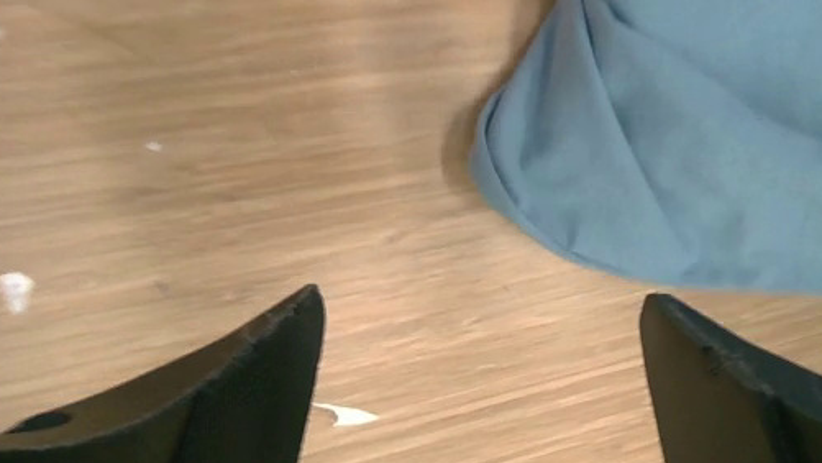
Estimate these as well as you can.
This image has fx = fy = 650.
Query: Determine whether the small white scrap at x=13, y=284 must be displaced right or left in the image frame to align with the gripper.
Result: right
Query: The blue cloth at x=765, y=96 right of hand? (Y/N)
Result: Y
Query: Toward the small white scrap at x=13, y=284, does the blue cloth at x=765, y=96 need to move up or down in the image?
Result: down
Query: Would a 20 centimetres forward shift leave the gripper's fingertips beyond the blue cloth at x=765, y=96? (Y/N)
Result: Y
